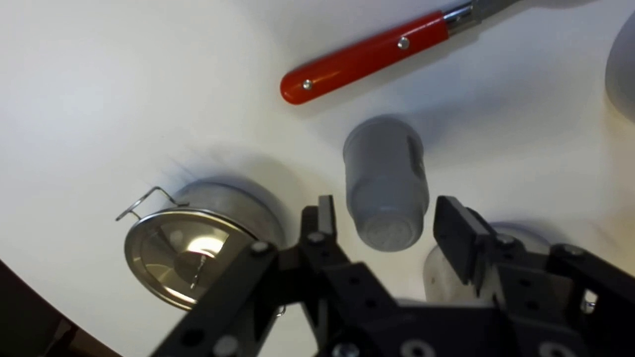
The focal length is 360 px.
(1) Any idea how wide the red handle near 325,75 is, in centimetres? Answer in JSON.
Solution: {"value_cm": 1.6}
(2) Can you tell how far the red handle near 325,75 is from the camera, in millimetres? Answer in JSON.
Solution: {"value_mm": 185}
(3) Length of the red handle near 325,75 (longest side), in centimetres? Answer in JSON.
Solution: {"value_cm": 8.6}
